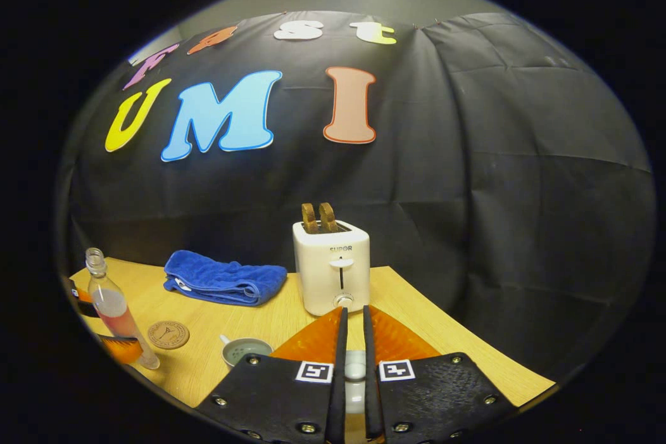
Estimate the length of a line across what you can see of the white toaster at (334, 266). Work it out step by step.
True size ~ 12.3 cm
Endpoints: (296, 270), (369, 263)
Size in pixels = sqrt((369 - 296)**2 + (270 - 263)**2) = 73 px
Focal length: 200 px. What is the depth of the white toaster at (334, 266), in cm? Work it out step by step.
Depth = focal length * true size / size in pixels = 200 * 12.3 / 73 = 33.7 cm
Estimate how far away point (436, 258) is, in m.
0.566
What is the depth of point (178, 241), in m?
0.419
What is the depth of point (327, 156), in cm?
52.9
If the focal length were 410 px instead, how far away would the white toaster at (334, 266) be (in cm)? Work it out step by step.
Depth = focal length * true size / size in pixels = 410 * 12.3 / 73 = 69.1 cm
